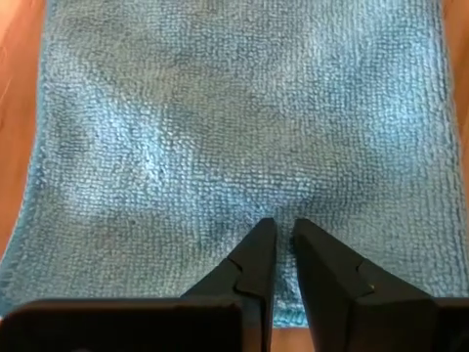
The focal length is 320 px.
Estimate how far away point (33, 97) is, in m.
0.121
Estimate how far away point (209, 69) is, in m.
0.120
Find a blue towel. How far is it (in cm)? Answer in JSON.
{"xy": [236, 111], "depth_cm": 11.6}
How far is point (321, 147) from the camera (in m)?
0.113
